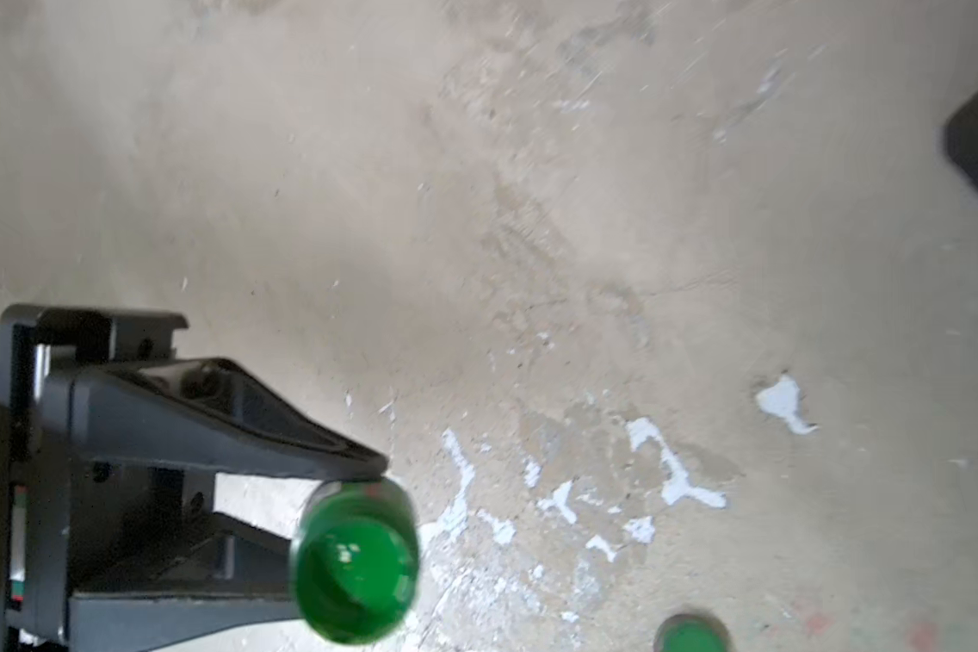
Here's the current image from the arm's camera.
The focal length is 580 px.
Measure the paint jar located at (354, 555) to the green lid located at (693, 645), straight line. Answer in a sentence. The vector from the paint jar located at (354, 555) to the green lid located at (693, 645) has a length of 245 mm.
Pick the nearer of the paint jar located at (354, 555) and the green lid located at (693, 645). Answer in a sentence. Of the green lid located at (693, 645) and the paint jar located at (354, 555), the one nearer the lens is the paint jar.
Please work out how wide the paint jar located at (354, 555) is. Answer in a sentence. The span of the paint jar located at (354, 555) from edge to edge is 30 mm.
